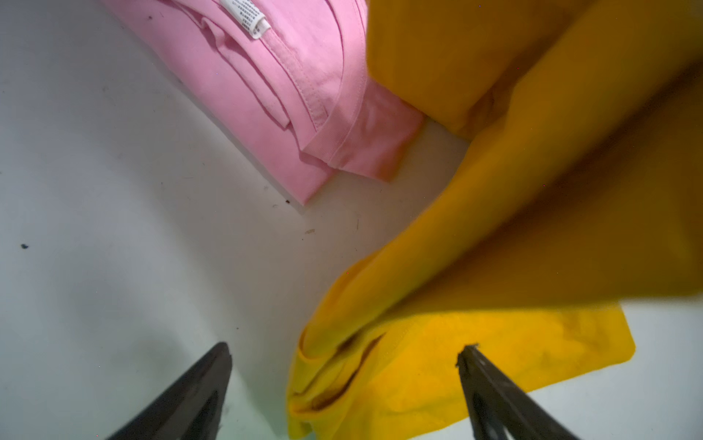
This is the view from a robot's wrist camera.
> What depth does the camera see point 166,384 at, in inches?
6.3 inches
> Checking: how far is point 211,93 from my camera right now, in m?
0.172 meters
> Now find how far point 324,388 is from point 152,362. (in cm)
11.3 centimeters
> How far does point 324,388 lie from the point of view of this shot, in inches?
5.9 inches
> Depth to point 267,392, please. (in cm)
16.6 centimeters
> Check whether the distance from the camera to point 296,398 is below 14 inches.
Yes
